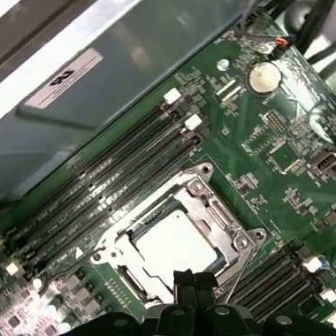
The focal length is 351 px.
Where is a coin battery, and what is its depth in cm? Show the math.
Position in the image: (263, 78)
Edges: (256, 93), (271, 64)
Apparent size = √((271 − 256)² + (93 − 64)²) = 33 px
Physical size ≈ 2.1 cm
Distance from the camera = focal length × physical size / apparent size = 351 × 2.1 / 33 = 22.3 cm
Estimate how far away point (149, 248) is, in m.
0.227
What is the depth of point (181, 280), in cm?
14.6
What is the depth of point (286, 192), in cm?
23.0
